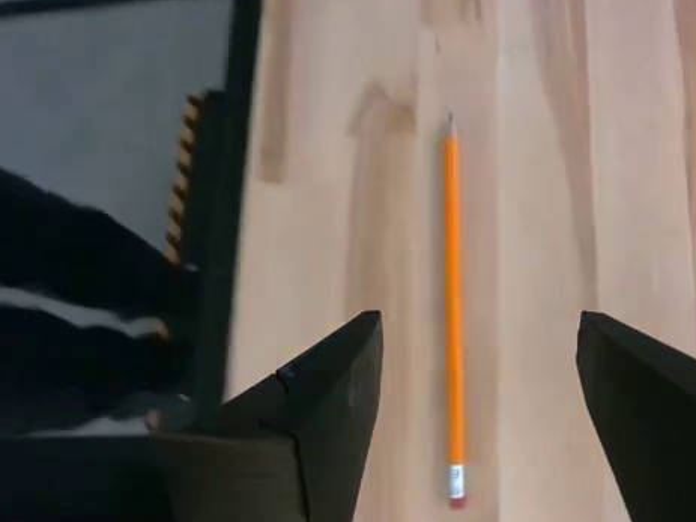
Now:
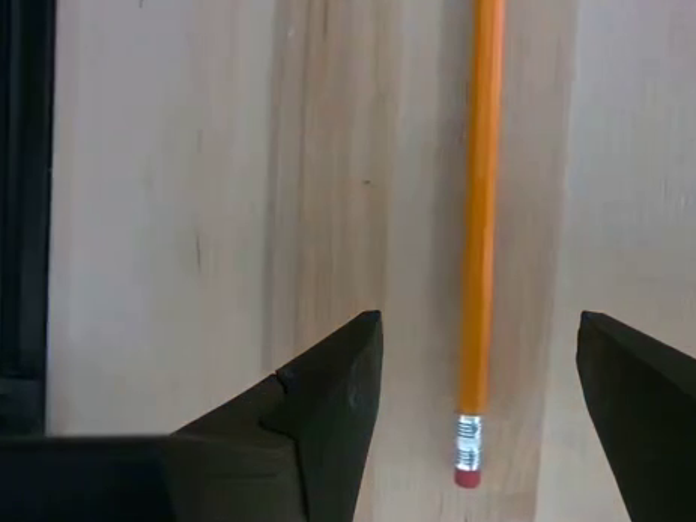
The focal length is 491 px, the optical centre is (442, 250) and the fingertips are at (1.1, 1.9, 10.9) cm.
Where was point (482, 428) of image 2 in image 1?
[463, 471]
